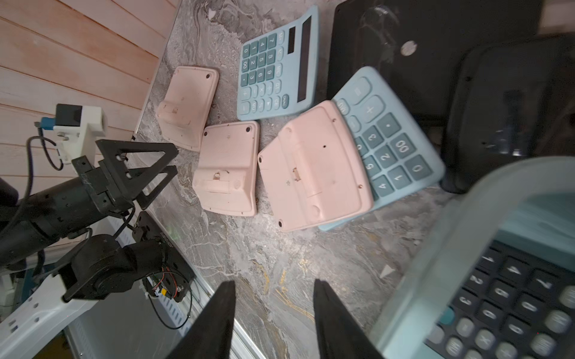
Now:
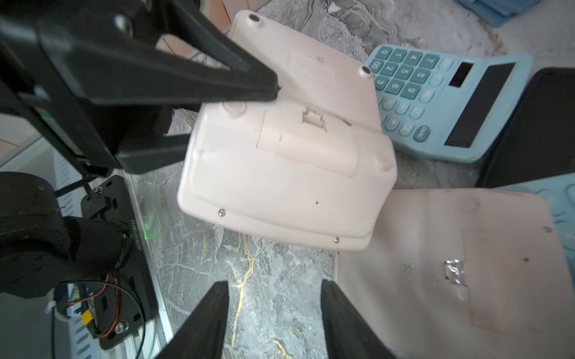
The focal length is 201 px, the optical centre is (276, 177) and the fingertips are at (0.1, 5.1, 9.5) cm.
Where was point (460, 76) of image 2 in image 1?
[292, 41]
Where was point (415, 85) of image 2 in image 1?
[270, 66]
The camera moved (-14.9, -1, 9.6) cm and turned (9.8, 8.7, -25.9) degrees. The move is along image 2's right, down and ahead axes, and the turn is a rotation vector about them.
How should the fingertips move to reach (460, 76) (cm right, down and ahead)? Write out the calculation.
Match in image 1: (292, 41)
Lens distortion: small
Without the rotation = (292, 41) rotated by (-9.8, -8.7, 25.9) degrees = (307, 99)
Disparity in x = 307 − 460 = -153 px
Pixels from centre = 307 − 276 = 31 px
Depth = (focal length × move right − pixels from centre × move ahead) ÷ disparity = (201 × (-14.9) − 31 × 9.6) ÷ (-153) = (-2994.9 − 297.6) ÷ (-153) = -3292.5 ÷ (-153) = 21.5 cm
Right of the camera ≈ 19.8 cm
Down from the camera ≈ -10.1 cm
Offset = (right, down, depth) − fingertips = (19.8, -10.1, 21.5) − (0.1, 5.1, 9.5) = (19.7, -15.2, 12.0) cm
Between the fingers? no
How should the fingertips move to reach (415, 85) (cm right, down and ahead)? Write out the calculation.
Match in image 1: (270, 66)
Lens distortion: small
Without the rotation = (270, 66) rotated by (-9.8, -8.7, 25.9) degrees = (280, 108)
Disparity in x = 280 − 415 = -135 px
Pixels from centre = 280 − 276 = 4 px
Depth = (focal length × move right − pixels from centre × move ahead) ÷ disparity = (201 × (-14.9) − 4 × 9.6) ÷ (-135) = (-2994.9 − 38.4) ÷ (-135) = -3033.3 ÷ (-135) = 22.5 cm
Right of the camera ≈ 15.7 cm
Down from the camera ≈ -9.5 cm
Offset = (right, down, depth) − fingertips = (15.7, -9.5, 22.5) − (0.1, 5.1, 9.5) = (15.6, -14.6, 13.0) cm
Between the fingers? no
